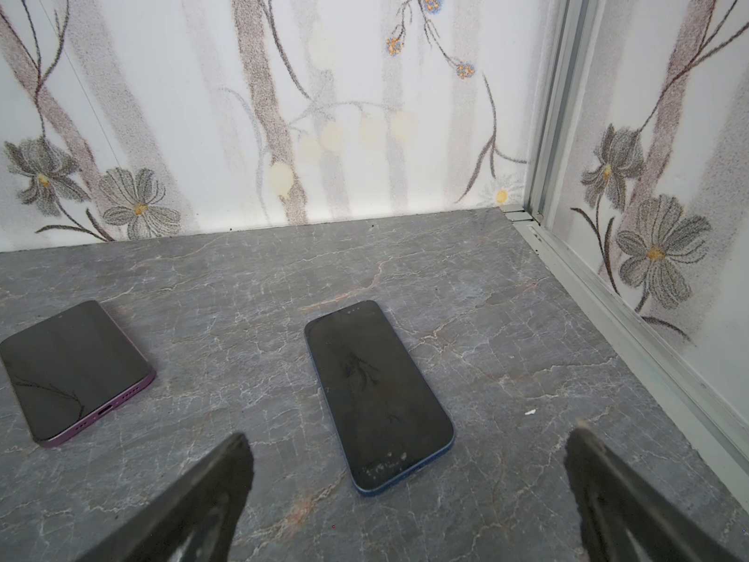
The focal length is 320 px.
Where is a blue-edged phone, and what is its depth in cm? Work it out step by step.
Position in the image: (379, 393)
Endpoints: (330, 412), (423, 377)
Size in the image = √((423 − 330)² + (412 − 377)²) = 99 px
Real size ≈ 7.0 cm
Distance = focal length × real size ÷ size in the image = 320 × 7.0 ÷ 99 = 22.6 cm
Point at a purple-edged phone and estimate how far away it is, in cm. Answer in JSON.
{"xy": [72, 369], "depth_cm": 25.5}
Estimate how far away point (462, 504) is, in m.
0.182
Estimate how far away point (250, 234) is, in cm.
43.7
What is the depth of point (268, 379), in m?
0.251
